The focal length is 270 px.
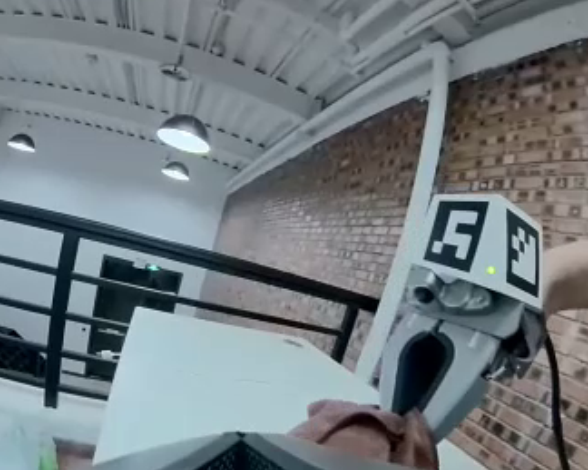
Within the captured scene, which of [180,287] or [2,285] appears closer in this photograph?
[2,285]

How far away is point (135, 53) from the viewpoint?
2.32m

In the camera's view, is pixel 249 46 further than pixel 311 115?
No

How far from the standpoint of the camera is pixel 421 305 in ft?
0.70

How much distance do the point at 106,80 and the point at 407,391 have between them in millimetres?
4845

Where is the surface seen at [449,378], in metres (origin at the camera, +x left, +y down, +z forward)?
(-0.111, 0.092, 0.164)

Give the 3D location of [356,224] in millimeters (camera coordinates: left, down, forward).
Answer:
(-448, -83, 2015)

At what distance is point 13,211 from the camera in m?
0.74

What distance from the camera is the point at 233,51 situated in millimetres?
2642

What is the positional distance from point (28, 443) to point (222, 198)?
543.9cm

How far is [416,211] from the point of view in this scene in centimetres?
136.3

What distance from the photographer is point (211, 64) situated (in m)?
2.67

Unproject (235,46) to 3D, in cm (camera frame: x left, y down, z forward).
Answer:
(50.8, -191.8, 255.9)

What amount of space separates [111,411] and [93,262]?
630.6 cm

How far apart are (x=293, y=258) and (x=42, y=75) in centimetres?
470.5

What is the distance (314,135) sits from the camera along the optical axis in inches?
121.41

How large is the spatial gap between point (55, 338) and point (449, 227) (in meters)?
1.29

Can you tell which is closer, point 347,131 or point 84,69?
point 347,131

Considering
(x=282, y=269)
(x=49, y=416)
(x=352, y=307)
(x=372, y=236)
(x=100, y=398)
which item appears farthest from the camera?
(x=282, y=269)

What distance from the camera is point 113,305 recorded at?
16.675 feet

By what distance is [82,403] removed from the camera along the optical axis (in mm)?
863

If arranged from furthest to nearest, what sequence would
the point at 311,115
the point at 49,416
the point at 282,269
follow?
the point at 311,115, the point at 282,269, the point at 49,416

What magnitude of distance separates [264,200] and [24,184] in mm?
4692
